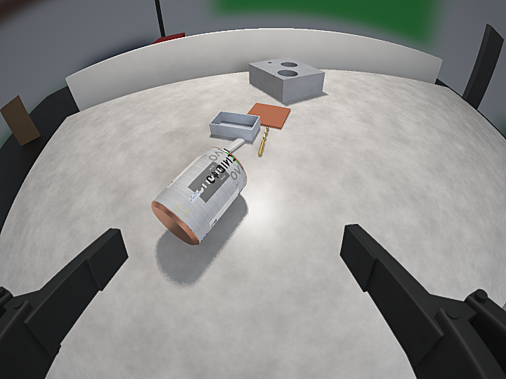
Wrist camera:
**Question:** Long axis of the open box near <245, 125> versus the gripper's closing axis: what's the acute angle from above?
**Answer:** 20°

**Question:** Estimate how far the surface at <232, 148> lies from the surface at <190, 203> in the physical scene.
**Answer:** 17.5 centimetres

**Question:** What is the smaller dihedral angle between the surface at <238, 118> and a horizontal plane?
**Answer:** 89°

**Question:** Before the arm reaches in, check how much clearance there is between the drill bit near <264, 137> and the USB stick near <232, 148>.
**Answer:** 3.0 centimetres

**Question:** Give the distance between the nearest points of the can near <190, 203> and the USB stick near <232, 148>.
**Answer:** 5.1 centimetres

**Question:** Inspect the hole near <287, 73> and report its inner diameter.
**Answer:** 5.1 centimetres

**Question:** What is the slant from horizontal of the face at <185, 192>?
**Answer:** 14°

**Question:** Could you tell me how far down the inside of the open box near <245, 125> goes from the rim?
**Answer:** 2.3 centimetres

